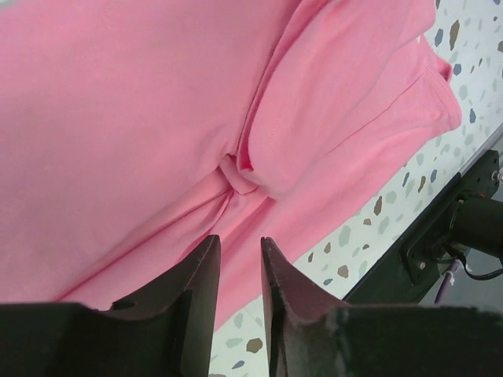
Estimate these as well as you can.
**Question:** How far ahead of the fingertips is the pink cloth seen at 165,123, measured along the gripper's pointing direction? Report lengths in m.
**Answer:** About 0.063 m

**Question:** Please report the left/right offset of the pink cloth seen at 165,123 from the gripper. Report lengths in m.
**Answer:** Left: 0.043 m

